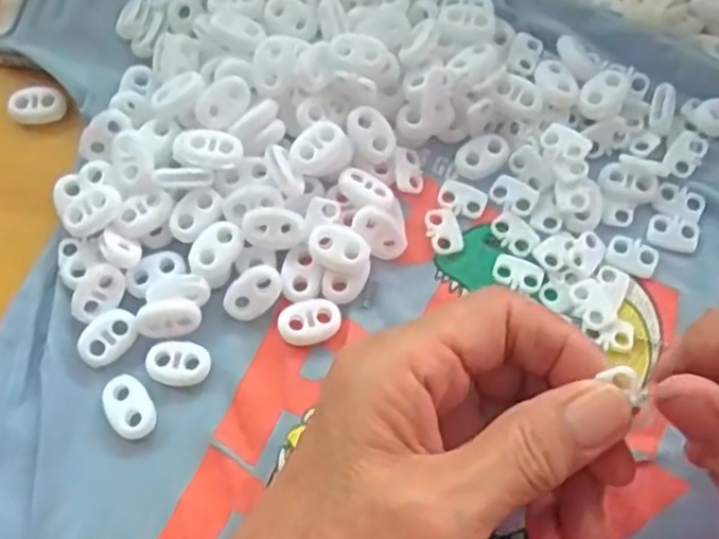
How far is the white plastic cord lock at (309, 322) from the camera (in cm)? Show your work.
Opposite edges: (277, 322), (341, 322)
True size: about 2.3 cm
Apparent size = 341 - 277 = 64 px
Focal length: about 770 px
Depth = focal length * true size / apparent size = 770 * 2.3 / 64 = 27.7 cm
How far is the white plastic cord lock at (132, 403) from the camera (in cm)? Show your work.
Opposite edges: (112, 378), (144, 437)
True size: about 2.3 cm
Apparent size = sqrt((144 - 112)^2 + (437 - 378)^2) = 67 px
Depth = focal length * true size / apparent size = 770 * 2.3 / 67 = 26.4 cm
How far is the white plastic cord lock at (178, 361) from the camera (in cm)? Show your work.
Opposite edges: (144, 364), (211, 364)
True size: about 2.3 cm
Apparent size = 211 - 144 = 67 px
Depth = focal length * true size / apparent size = 770 * 2.3 / 67 = 26.4 cm
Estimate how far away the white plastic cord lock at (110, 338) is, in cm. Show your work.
Opposite edges: (82, 359), (133, 314)
True size: about 2.4 cm
Apparent size = sqrt((133 - 82)^2 + (359 - 314)^2) = 68 px
Depth = focal length * true size / apparent size = 770 * 2.4 / 68 = 27.2 cm
